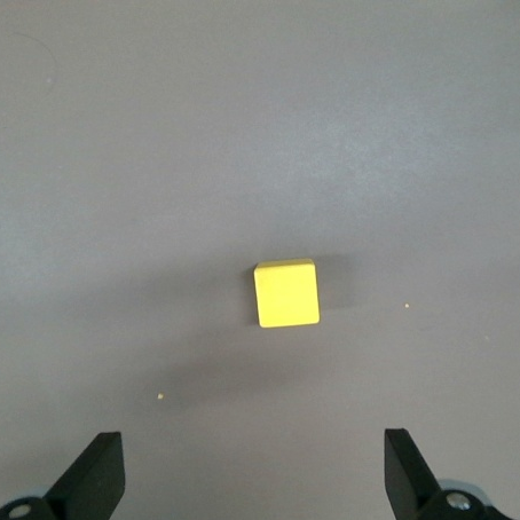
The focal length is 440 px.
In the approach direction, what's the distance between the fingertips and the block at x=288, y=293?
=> 19.7 cm from the fingertips.
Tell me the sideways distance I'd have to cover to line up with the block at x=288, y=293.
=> That's 1.6 cm to the right.
